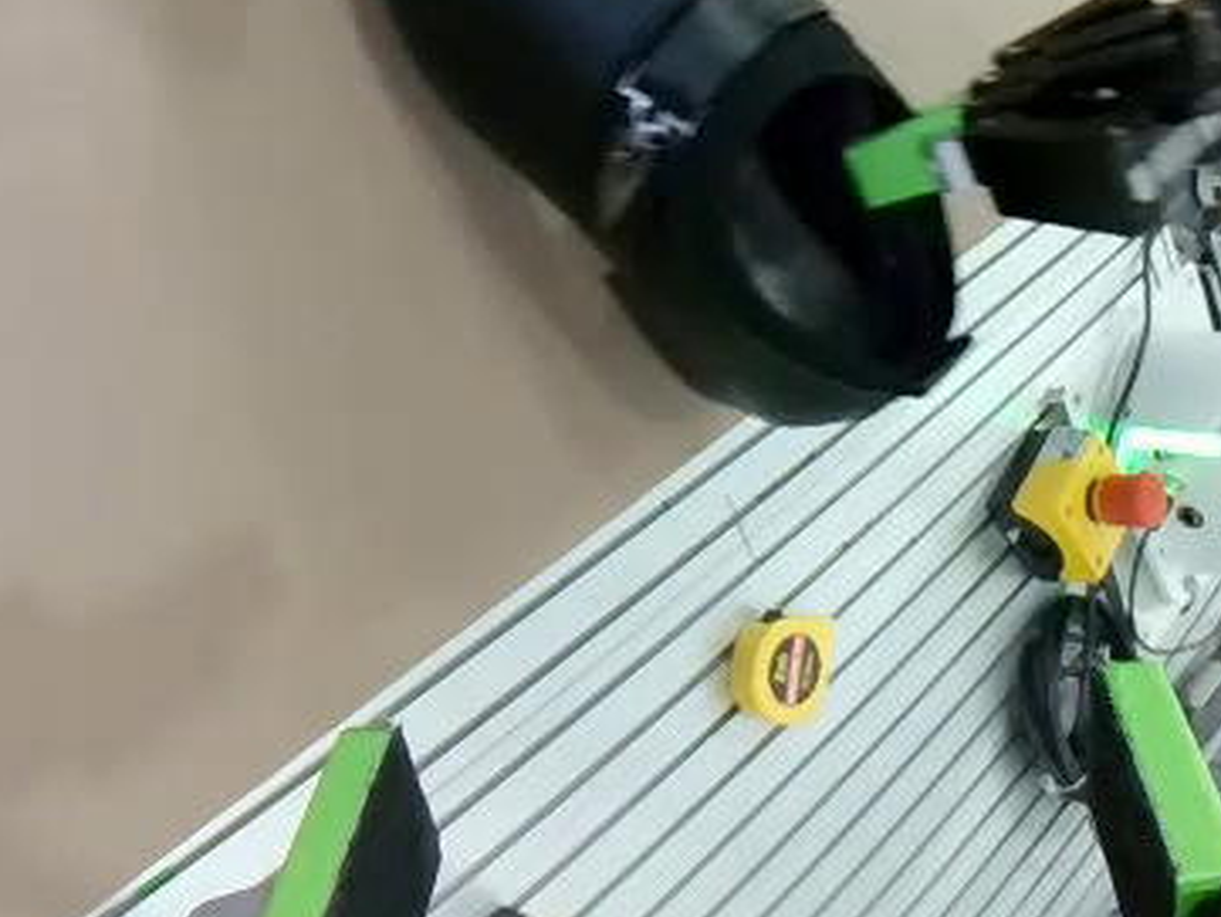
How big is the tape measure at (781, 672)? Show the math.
Physical size ≈ 6.1 cm
Edge pixels: (781, 614), (781, 725)
Size in pixels = 725 − 614 = 111 px
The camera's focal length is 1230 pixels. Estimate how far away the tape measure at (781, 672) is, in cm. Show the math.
Distance = focal length × physical size / size in pixels = 1230 × 6.1 / 111 = 67.6 cm
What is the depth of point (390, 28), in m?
0.37
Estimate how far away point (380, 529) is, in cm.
36.5
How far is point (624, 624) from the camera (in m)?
0.60
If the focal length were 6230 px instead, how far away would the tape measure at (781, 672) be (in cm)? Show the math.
Distance = focal length × physical size / size in pixels = 6230 × 6.1 / 111 = 342.4 cm
